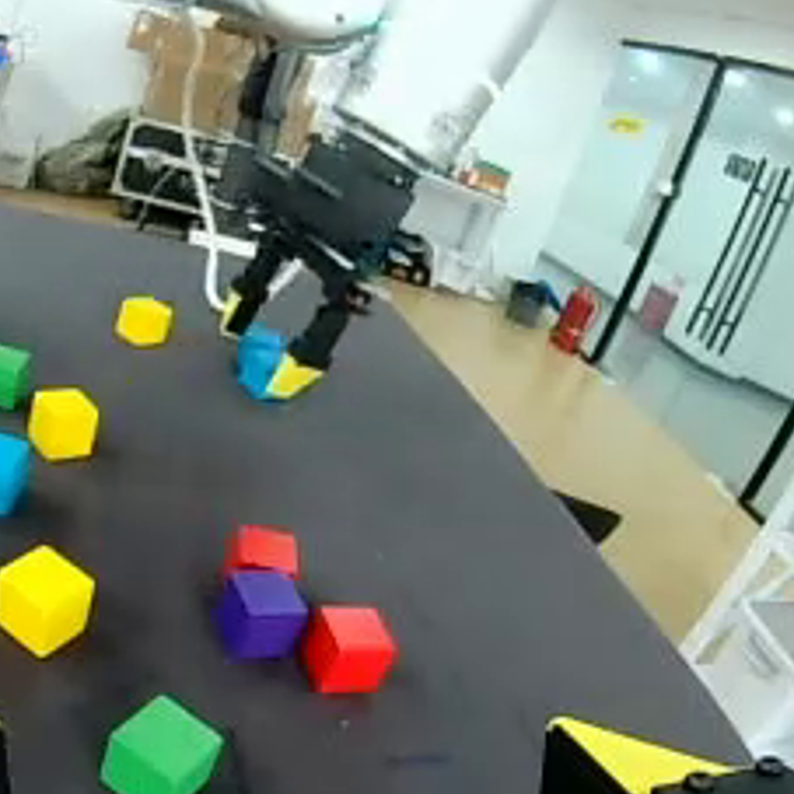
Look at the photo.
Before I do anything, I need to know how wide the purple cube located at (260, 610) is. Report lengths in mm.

41 millimeters

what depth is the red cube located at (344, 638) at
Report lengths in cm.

32.8 centimeters

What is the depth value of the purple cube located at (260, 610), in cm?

32.6 centimeters

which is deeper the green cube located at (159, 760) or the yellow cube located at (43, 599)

The yellow cube

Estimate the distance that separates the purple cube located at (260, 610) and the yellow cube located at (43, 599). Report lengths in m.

0.096 meters

